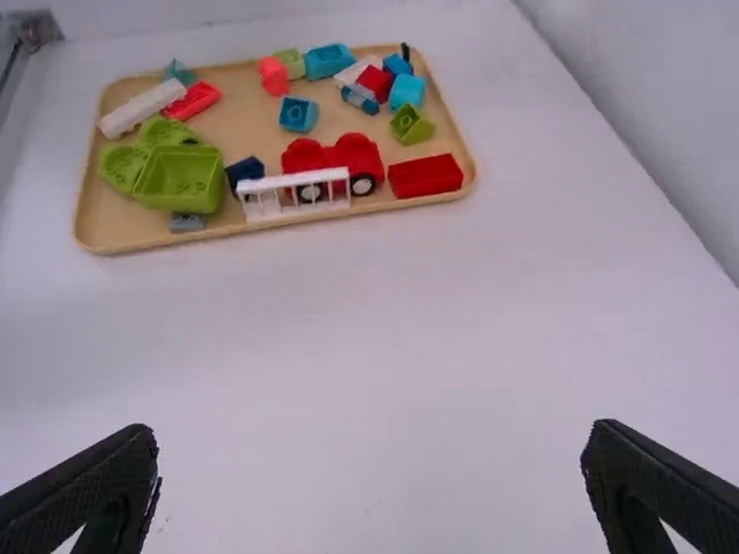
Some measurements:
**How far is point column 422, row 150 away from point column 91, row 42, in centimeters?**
48.1cm

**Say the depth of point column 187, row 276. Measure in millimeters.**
389mm

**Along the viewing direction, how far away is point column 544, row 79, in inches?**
21.6in

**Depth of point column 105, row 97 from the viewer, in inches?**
20.4in

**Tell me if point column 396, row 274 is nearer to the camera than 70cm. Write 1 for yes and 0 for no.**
1

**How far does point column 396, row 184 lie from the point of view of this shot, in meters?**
0.418m

